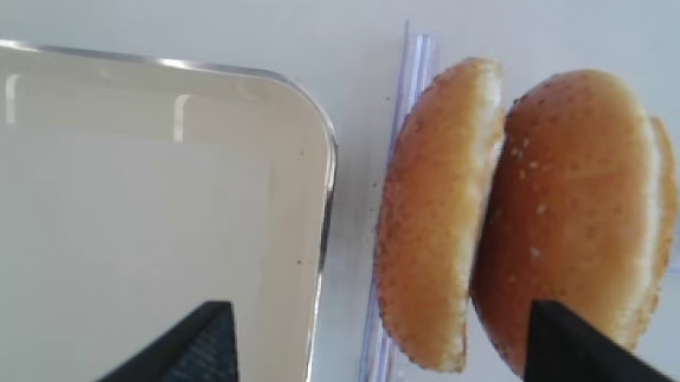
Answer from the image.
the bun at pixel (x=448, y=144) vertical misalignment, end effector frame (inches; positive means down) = -1.4
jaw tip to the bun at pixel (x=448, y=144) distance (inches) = 1.9
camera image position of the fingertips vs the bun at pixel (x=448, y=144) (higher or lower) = lower
